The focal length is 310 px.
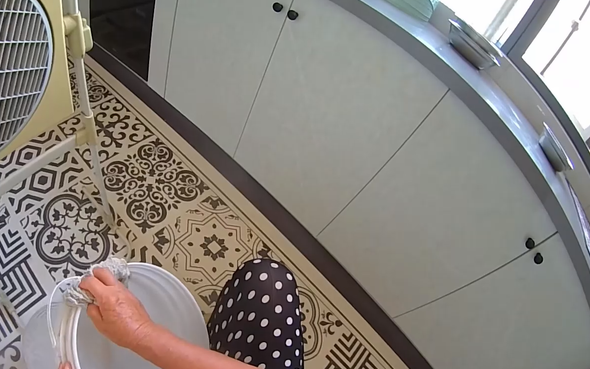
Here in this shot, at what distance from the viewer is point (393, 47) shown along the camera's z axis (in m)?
0.62

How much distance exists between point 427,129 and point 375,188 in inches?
9.52

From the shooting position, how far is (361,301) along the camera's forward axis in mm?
1026

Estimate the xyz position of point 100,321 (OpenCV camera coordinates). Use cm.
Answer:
(-25.8, 18.2, 32.2)

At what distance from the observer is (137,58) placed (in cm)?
118.5

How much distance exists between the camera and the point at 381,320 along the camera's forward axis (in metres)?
1.01

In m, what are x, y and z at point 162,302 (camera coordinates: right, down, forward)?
(-0.273, 0.245, 0.564)

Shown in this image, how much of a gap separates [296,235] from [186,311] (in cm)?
59.3

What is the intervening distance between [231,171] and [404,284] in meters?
0.74

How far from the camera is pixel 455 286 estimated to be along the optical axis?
82.7cm

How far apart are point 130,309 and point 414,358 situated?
3.433ft

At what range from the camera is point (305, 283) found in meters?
1.03

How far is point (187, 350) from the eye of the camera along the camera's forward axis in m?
0.33

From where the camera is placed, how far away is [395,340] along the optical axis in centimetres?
99.0

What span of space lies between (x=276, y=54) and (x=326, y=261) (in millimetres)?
703

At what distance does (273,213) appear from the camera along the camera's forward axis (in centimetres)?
111.1

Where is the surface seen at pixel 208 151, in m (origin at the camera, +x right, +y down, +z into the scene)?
(-0.332, -0.135, 1.167)
